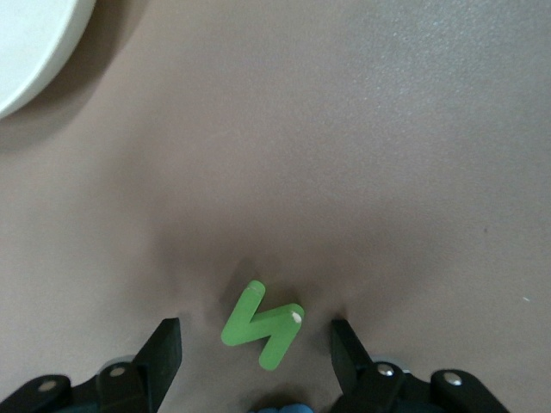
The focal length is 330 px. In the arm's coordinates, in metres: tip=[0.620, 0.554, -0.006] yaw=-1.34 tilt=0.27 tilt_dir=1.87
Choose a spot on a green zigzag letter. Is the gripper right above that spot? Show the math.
Green zigzag letter: at (260, 323)
Spot straight below the gripper: (255, 329)
Error right in the picture ~ 0.007 m
Error up in the picture ~ 0.011 m
Picture right, in the arm's axes = (cos(yaw), sin(yaw)) = (cos(-1.34), sin(-1.34)) = (0.229, -0.973)
Picture up, in the arm's axes = (-sin(yaw), cos(yaw)) = (0.973, 0.229)
Move = error right * picture right + error up * picture up = 0.007 * (0.229, -0.973) + 0.011 * (0.973, 0.229) = (0.012, -0.004) m
Target = tip + move = (0.620, 0.554) + (0.012, -0.004) = (0.632, 0.550) m
Distance to move = sqrt(0.012**2 + (-0.004)**2) = 0.013 m
Lined up (within 0.02 m)? 0.013 < 0.02, so yes
